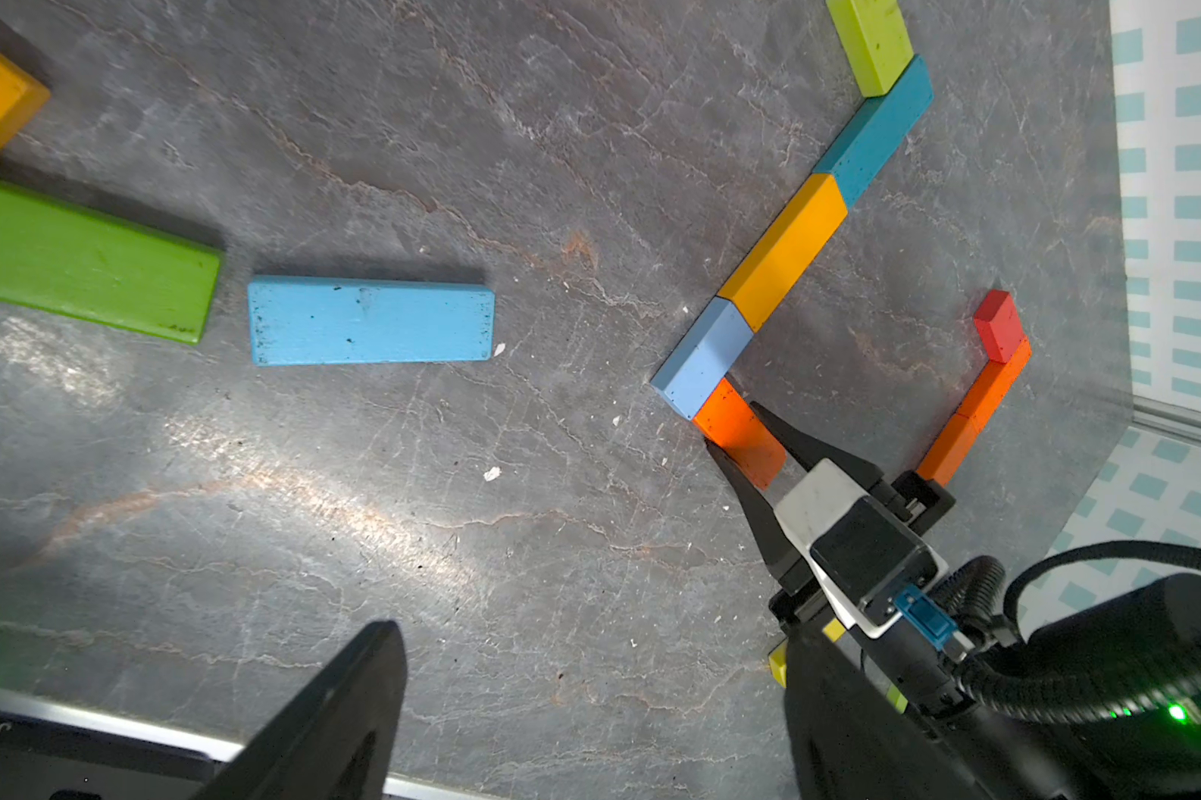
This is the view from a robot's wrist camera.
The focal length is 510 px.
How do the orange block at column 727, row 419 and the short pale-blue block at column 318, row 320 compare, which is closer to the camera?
Going with the short pale-blue block.
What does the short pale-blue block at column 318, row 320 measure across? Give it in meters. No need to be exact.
I'd estimate 0.03 m.
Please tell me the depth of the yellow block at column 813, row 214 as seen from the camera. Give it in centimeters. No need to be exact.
Its depth is about 29 cm.
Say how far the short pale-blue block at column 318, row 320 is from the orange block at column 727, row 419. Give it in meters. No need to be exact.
Somewhere around 0.22 m.
